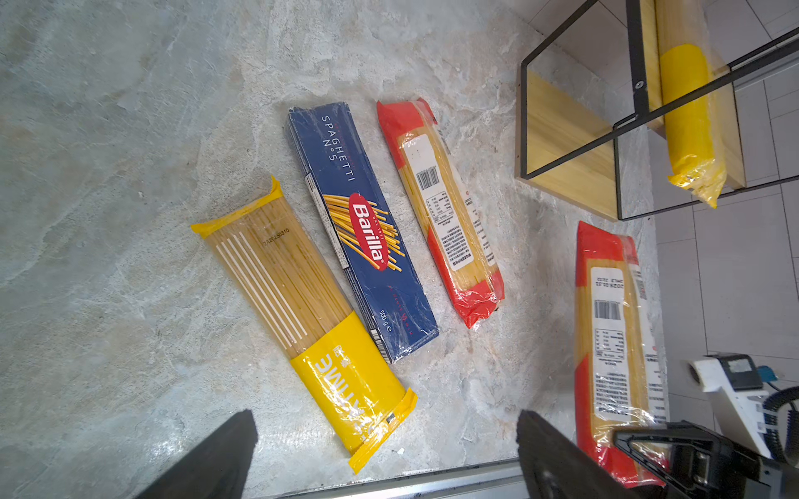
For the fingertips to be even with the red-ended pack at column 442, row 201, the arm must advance 29.8 centimetres.
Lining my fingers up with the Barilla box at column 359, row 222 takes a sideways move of 3.2 centimetres left.
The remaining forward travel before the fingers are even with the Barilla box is 22.2 centimetres.
